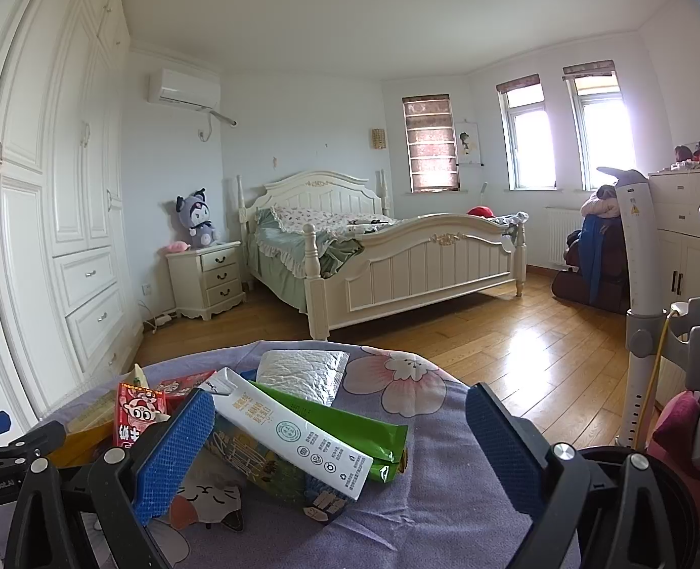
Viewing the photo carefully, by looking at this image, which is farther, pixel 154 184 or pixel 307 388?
pixel 154 184

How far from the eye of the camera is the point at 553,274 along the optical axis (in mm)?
2816

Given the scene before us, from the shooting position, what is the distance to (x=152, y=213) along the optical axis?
2.238 meters

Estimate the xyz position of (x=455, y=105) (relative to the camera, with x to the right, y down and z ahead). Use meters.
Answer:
(1.401, -2.363, 3.439)

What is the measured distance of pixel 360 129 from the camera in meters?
3.679

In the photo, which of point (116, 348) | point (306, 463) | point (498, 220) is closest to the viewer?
point (306, 463)

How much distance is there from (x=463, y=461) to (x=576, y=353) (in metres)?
1.600

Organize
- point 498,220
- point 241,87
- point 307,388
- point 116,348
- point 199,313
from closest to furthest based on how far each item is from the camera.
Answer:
point 307,388
point 116,348
point 498,220
point 199,313
point 241,87

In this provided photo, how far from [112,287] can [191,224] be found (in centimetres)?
119.5

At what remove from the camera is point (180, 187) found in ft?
8.222

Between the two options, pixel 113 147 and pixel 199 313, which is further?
pixel 199 313

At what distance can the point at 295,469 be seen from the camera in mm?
154

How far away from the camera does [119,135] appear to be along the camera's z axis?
5.534 ft

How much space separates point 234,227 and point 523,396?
3052mm

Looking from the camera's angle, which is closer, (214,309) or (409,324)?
(409,324)

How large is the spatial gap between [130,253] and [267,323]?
1282 millimetres

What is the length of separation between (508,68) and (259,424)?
4179 mm

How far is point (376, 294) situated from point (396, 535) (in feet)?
5.218

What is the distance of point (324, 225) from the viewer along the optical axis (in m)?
3.222

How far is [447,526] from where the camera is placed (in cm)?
14.7

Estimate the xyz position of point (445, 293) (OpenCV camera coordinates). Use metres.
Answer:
(0.630, 0.054, 1.981)

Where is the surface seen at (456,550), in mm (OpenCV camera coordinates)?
(67, 158, 128)

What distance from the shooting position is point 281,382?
292 mm
